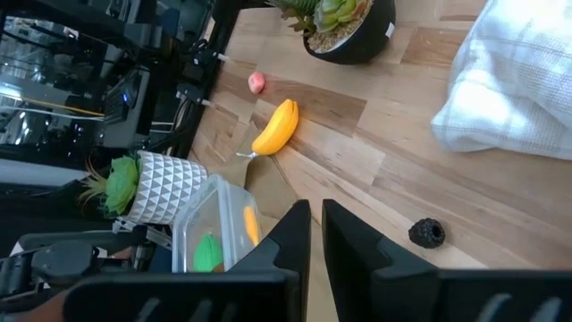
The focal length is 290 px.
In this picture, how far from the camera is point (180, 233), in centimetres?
Roughly 47.1 centimetres from the viewpoint.
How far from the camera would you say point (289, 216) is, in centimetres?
8.9 centimetres or so.
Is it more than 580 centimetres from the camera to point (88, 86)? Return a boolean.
False
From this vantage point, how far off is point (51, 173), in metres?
2.823 metres from the camera.
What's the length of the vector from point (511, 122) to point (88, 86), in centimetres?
359.7 centimetres or so.
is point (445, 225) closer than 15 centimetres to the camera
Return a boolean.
False
